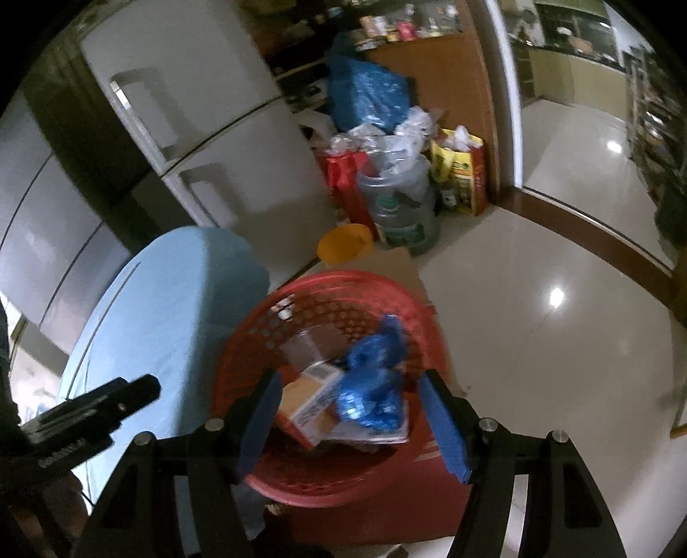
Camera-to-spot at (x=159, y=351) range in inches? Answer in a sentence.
The camera is separated from the spot at (x=159, y=351) by 10.4 inches.
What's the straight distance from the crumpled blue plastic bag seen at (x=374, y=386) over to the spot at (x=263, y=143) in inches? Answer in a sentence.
The crumpled blue plastic bag seen at (x=374, y=386) and the spot at (x=263, y=143) sit about 35.7 inches from each other.
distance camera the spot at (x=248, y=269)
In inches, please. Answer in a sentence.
From where the picture was taken, the spot at (x=248, y=269) is about 14.8 inches away.
